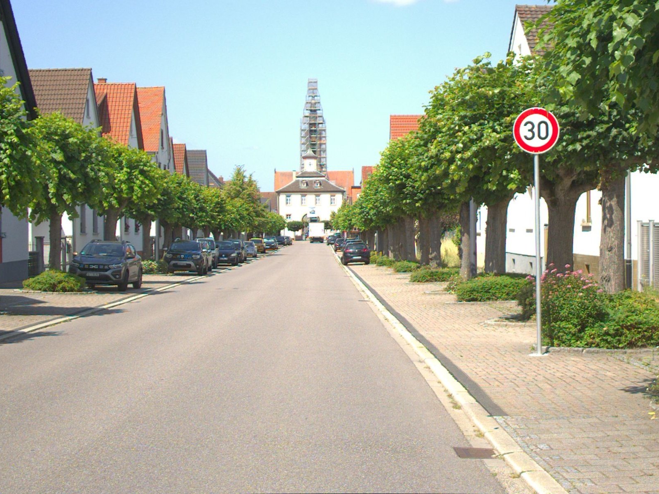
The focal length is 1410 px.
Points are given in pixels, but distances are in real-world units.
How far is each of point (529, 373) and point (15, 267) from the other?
111 ft

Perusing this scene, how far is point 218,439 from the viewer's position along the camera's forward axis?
11.3 metres

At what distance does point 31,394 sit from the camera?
15.1m

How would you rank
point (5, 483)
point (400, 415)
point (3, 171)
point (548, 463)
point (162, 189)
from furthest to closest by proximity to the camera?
point (162, 189) → point (3, 171) → point (400, 415) → point (548, 463) → point (5, 483)

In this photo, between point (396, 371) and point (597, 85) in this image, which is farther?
point (396, 371)

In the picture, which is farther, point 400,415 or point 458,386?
point 458,386

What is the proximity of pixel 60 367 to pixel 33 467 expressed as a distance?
28.6ft

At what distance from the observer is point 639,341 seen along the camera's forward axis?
18.4m

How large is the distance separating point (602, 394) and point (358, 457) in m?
4.74

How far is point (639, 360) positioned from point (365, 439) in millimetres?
7663

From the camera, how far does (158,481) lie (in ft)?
30.4

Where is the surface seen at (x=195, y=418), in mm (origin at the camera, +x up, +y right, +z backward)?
(-1533, -1200, -12693)

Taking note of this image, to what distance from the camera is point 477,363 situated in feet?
61.0

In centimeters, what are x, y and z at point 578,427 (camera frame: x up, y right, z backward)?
(-155, 215, -1216)

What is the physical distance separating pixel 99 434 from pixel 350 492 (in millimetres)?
3362

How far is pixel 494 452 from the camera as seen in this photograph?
1111 centimetres

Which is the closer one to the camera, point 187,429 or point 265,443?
point 265,443

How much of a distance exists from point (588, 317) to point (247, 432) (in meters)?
7.80

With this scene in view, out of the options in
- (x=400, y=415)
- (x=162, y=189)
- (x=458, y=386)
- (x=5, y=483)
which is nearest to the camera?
(x=5, y=483)

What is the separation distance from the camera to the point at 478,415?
13.2m

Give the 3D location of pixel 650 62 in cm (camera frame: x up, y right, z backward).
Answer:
(153, 269, -1179)

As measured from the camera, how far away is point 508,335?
23.4m

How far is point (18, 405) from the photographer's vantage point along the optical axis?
14203mm
